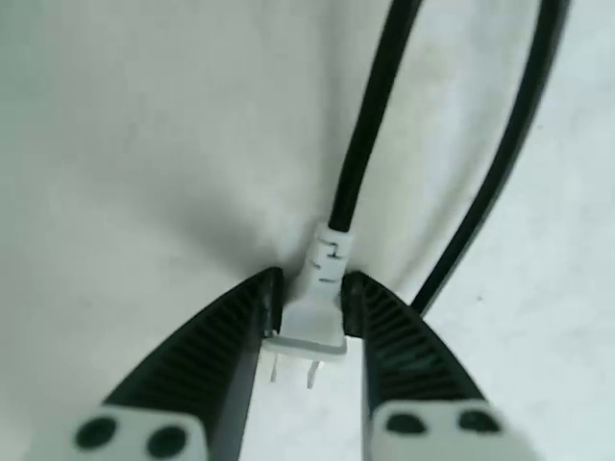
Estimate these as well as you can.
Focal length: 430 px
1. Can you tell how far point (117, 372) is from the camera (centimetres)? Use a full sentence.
Judging by eye, point (117, 372) is 15.9 cm from the camera.
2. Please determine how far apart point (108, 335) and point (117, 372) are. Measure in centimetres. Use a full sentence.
Point (117, 372) lies at a distance from point (108, 335) of about 1.9 cm.
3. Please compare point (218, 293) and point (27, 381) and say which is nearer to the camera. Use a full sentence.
When point (218, 293) and point (27, 381) are compared by distance to the camera, the closer is point (218, 293).
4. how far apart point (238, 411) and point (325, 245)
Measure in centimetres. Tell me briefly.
The distance from point (238, 411) to point (325, 245) is 4.8 cm.
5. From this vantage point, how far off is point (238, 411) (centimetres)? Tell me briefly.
Looking through the camera, point (238, 411) is about 9.6 cm away.
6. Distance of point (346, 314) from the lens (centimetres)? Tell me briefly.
The camera is separated from point (346, 314) by 12.3 cm.
